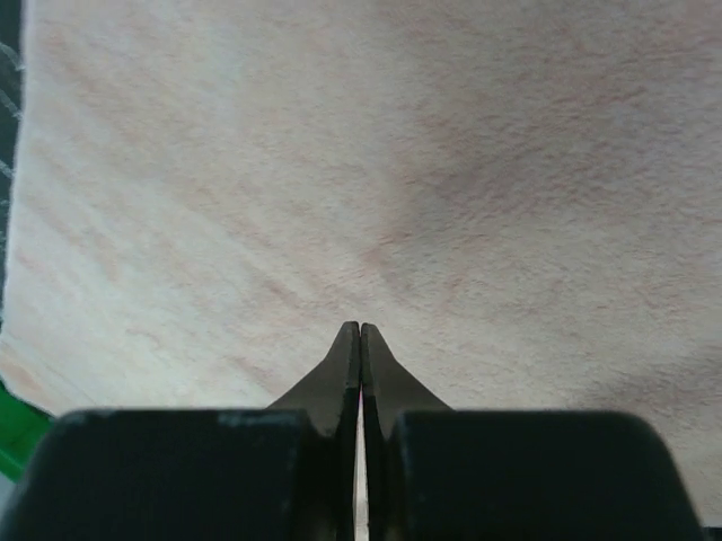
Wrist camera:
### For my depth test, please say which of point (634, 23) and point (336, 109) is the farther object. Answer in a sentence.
Between point (634, 23) and point (336, 109), the one lying at greater depth is point (336, 109).

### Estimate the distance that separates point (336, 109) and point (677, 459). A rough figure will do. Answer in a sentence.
The distance of point (336, 109) from point (677, 459) is about 18cm.

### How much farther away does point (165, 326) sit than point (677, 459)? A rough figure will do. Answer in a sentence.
Seen from the camera, point (165, 326) lies further off than point (677, 459) by about 12cm.

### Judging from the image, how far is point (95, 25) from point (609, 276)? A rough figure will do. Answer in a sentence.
From point (95, 25) to point (609, 276) it is 21cm.

